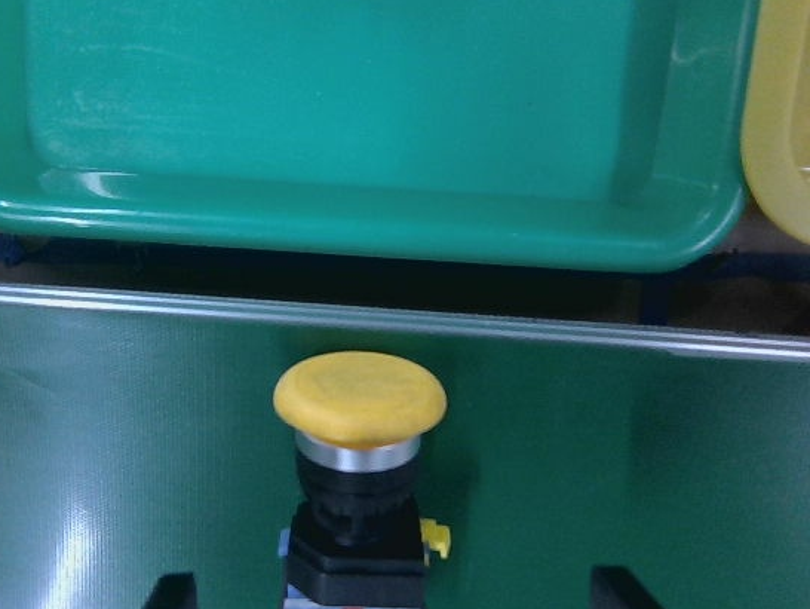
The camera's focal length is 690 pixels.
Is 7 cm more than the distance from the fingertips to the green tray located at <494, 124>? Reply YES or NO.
NO.
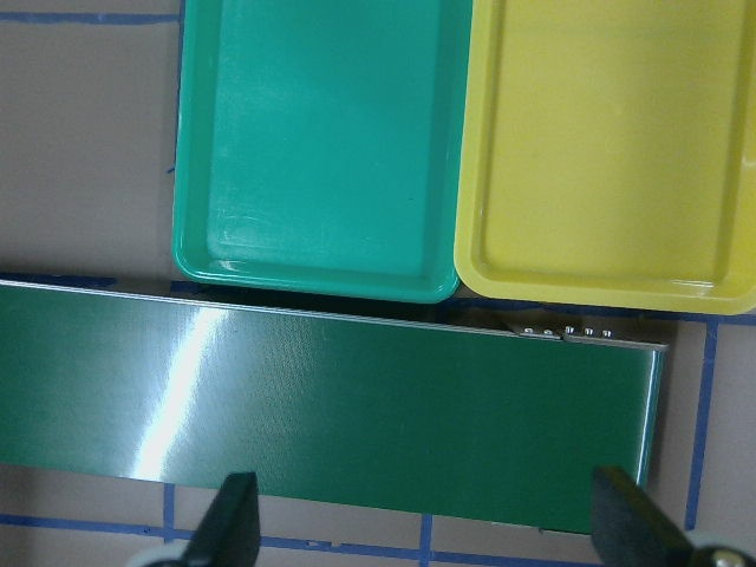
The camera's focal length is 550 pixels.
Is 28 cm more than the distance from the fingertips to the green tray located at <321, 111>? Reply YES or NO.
NO.
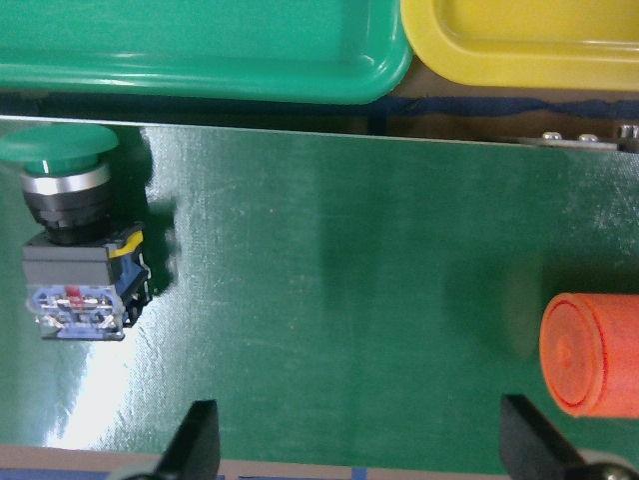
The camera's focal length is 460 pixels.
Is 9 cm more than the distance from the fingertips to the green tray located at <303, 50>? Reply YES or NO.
NO.
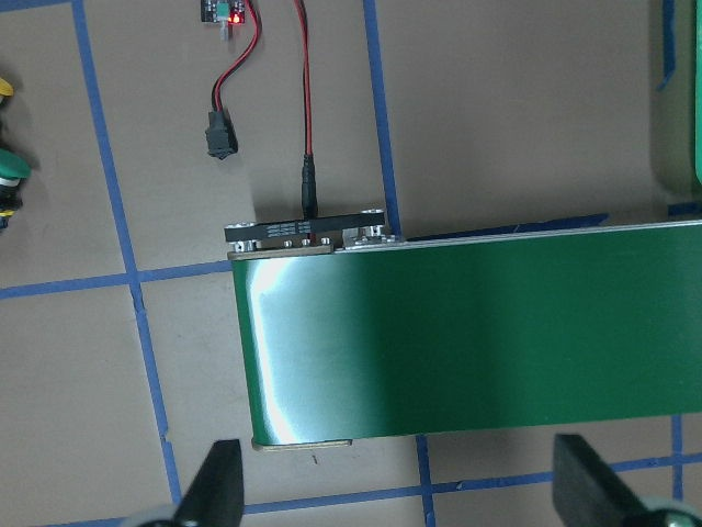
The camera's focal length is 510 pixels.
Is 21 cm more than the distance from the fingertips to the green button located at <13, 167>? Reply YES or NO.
NO.
